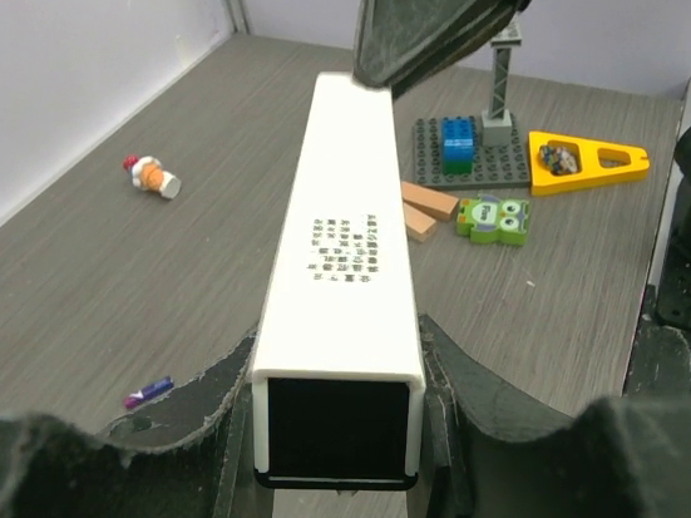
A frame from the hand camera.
Ranking point (133,20) and point (612,503) by distance from the camera, which comes out farther?
Answer: Point (133,20).
Has point (488,418) got more than 0.04 metres of space between it and the camera? Return a boolean.
Answer: True
For this image, determine the depth of point (83,174). Measure in m.
Answer: Roughly 0.717 metres.
distance camera point (45,50)
Measure in m.
Answer: Roughly 0.692 metres.
Relative to the camera, is point (517,399) nearer than point (615,8)? Return a boolean.
Answer: True
